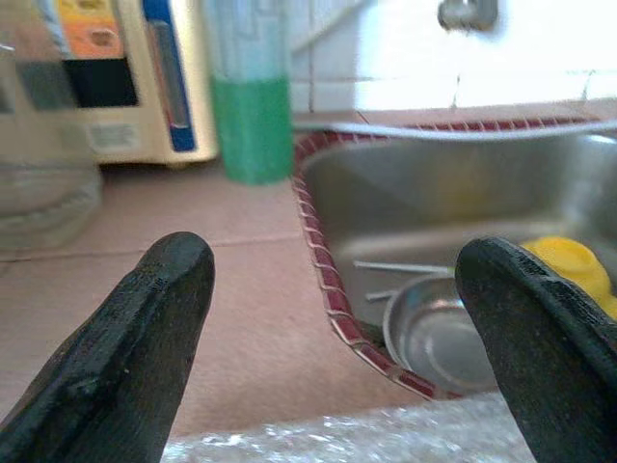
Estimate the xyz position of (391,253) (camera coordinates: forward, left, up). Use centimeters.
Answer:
(48.8, -10.1, -2.7)

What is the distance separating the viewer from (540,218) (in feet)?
1.654

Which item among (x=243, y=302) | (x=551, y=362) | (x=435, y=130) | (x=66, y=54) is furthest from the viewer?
(x=435, y=130)

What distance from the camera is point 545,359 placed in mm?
68

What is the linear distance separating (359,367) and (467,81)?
17.60 inches

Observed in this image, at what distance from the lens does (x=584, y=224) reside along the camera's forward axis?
48.5cm

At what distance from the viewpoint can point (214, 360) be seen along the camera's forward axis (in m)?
0.176

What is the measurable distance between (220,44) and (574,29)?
0.466 metres

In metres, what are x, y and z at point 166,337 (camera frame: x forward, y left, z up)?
(0.073, 0.028, -0.020)

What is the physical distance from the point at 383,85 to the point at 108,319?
0.475 m

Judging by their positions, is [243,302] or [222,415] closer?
[222,415]

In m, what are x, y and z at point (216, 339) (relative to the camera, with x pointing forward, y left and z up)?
(0.187, 0.046, -0.052)

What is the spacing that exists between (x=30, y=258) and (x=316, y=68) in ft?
1.159

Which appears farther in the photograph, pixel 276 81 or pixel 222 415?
pixel 276 81

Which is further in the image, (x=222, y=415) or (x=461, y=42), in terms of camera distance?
(x=461, y=42)

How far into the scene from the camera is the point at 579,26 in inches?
18.88

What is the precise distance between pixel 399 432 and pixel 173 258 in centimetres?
9.5

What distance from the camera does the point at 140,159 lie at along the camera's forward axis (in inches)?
11.73

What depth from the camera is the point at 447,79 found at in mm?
489

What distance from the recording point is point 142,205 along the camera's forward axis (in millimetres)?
289

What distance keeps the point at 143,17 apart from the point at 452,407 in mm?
277

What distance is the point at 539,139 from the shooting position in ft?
1.477

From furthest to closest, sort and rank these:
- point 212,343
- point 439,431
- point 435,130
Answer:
point 435,130 > point 212,343 > point 439,431
